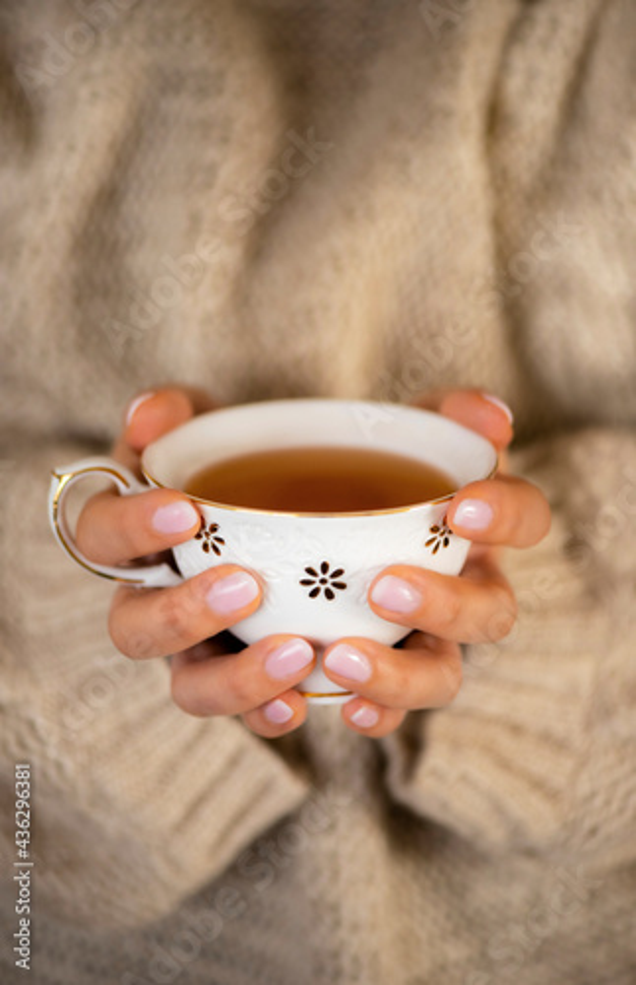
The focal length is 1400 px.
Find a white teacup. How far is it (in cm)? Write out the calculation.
Location: (302, 542)
Endpoints: (50, 515), (495, 467)
Size in the image = √((495 − 50)² + (515 − 467)²) = 448 px
Real size ≈ 12.2 cm
Depth = focal length × real size / size in the image = 1400 × 12.2 / 448 = 38.1 cm
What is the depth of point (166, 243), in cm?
50.9
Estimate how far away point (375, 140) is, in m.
0.51
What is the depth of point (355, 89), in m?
0.51
